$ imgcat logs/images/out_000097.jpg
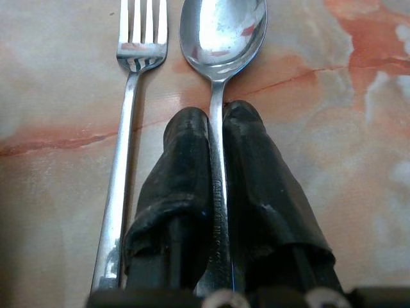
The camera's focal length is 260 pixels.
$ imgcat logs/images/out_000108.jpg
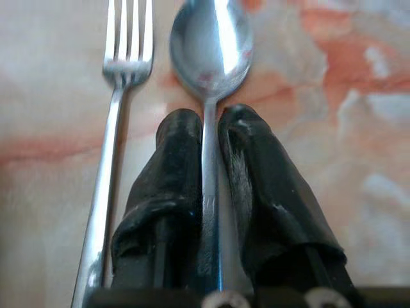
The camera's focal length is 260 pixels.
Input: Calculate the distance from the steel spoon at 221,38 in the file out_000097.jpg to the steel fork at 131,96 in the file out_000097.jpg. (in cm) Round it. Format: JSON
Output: {"result_cm": 5}
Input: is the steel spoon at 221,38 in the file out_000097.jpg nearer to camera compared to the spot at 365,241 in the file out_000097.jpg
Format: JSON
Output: {"result": false}
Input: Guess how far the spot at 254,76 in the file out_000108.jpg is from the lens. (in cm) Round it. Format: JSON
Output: {"result_cm": 13}
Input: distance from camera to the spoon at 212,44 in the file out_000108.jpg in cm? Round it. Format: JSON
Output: {"result_cm": 13}
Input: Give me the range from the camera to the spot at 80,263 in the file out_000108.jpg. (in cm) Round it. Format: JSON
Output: {"result_cm": 8}
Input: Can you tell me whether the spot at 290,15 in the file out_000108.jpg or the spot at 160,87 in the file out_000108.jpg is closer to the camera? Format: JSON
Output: {"result": "spot at 160,87 in the file out_000108.jpg"}
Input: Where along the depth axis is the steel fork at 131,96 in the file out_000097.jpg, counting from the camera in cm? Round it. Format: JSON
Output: {"result_cm": 11}
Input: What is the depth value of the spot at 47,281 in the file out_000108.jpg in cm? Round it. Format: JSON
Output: {"result_cm": 8}
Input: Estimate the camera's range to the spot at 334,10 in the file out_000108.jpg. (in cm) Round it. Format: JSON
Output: {"result_cm": 17}
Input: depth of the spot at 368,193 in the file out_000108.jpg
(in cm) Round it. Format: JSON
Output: {"result_cm": 11}
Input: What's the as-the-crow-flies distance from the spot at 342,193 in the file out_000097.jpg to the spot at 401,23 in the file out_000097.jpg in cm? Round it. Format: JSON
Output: {"result_cm": 11}
